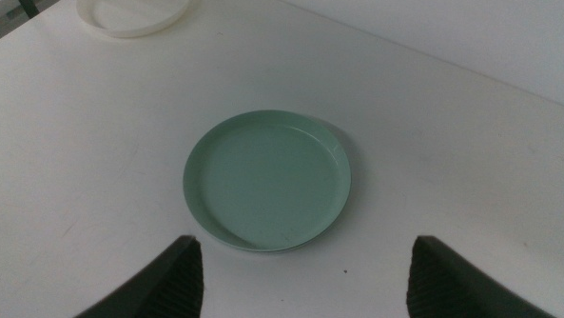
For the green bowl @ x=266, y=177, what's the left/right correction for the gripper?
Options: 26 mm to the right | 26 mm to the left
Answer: 26 mm to the left
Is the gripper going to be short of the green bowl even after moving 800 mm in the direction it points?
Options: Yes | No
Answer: No
